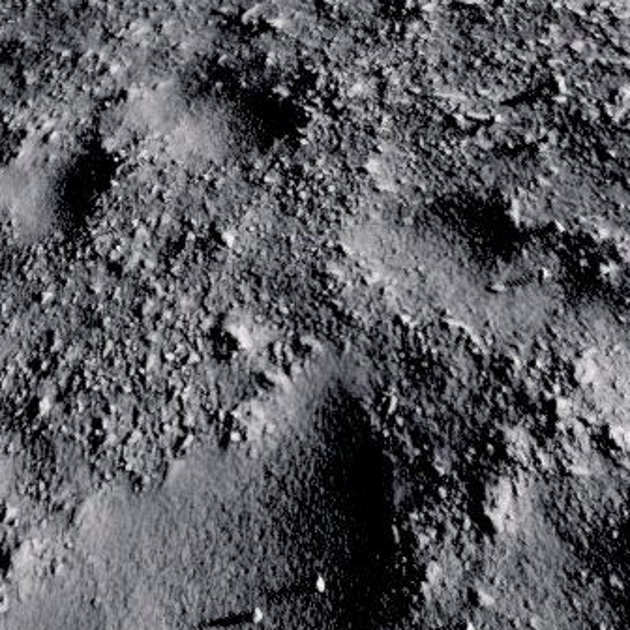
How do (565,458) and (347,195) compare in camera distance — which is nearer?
(565,458)

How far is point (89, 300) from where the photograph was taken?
264 centimetres

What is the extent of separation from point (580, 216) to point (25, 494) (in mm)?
2350

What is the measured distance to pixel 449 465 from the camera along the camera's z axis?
76.2 inches

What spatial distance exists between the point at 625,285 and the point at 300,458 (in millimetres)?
1277

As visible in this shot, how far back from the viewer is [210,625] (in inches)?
66.8

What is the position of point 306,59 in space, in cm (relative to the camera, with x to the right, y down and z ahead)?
(-8, -139, 354)

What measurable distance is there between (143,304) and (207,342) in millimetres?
396

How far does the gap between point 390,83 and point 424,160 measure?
2.06 feet

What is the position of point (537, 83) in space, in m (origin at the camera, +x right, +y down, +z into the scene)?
(0.98, -1.02, 3.05)

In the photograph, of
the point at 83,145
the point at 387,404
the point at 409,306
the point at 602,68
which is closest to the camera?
the point at 387,404

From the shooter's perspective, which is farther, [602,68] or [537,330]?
[602,68]

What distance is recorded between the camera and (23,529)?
1968mm

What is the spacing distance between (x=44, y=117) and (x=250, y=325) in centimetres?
229

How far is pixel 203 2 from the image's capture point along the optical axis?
165 inches

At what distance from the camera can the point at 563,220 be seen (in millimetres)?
2509

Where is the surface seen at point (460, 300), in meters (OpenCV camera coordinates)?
(0.52, -0.03, 2.34)

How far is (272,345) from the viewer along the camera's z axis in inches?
91.7

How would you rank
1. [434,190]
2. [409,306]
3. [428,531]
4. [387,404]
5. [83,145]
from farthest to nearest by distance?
[83,145], [434,190], [409,306], [387,404], [428,531]

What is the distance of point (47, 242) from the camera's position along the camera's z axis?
2940mm

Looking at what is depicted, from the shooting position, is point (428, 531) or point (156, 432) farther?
point (156, 432)

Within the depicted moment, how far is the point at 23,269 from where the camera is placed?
2.85m

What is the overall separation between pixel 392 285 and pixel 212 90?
181 centimetres
